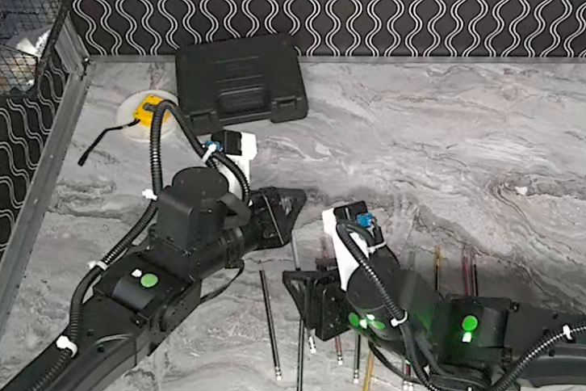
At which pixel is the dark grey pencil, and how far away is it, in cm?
(269, 318), 89.1 cm
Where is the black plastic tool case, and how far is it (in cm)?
(253, 78), 114.1 cm
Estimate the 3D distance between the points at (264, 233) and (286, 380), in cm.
27.6
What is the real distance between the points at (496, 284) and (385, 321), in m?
0.455
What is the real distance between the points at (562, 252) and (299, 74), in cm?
55.6
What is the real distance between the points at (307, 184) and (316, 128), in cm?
12.2
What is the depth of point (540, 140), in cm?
111.0
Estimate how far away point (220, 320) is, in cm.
89.7
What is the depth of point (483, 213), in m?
1.012
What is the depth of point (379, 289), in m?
0.521
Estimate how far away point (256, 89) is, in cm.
110.1
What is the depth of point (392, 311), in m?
0.529
